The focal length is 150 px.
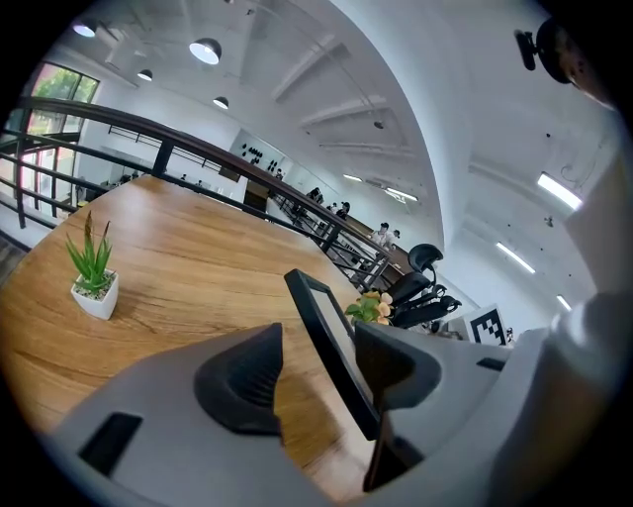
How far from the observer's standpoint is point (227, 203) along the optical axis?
0.730 m

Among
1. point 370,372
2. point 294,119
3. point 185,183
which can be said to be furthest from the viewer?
point 294,119

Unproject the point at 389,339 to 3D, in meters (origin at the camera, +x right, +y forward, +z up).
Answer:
(0.035, 0.063, -0.043)

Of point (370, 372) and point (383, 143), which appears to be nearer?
point (370, 372)

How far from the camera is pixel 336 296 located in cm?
53.3

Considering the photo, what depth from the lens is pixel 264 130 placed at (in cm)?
408.8

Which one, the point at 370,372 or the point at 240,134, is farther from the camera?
the point at 240,134

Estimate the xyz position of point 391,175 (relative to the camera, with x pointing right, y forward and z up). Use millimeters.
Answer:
(2464, 4356, 2527)

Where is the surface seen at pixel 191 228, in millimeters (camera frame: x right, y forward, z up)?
(-353, 345, 66)

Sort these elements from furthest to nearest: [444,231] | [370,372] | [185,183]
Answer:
[444,231]
[185,183]
[370,372]

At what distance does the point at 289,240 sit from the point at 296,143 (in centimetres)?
567.9

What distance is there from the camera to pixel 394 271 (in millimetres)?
4751

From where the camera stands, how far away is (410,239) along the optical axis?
4412 millimetres

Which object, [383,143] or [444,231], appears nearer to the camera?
[444,231]

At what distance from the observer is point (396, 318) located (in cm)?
149.8

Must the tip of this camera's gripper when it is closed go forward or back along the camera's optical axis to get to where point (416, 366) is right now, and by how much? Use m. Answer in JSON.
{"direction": "back", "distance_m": 0.067}

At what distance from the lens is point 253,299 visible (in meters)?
0.296

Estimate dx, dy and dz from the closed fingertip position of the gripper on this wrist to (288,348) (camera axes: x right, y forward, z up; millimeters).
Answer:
(-60, 131, -122)

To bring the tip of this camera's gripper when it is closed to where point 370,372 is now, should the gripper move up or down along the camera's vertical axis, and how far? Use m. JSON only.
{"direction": "down", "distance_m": 0.017}

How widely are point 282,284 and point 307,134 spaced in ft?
20.102

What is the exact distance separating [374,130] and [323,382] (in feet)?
14.548

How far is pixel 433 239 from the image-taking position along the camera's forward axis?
403.6cm

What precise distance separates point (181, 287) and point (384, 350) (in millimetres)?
304

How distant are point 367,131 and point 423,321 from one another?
4.241 meters

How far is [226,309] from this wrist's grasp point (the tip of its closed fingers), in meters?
0.216

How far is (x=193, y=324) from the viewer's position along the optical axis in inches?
6.78

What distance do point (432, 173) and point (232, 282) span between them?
2247 mm
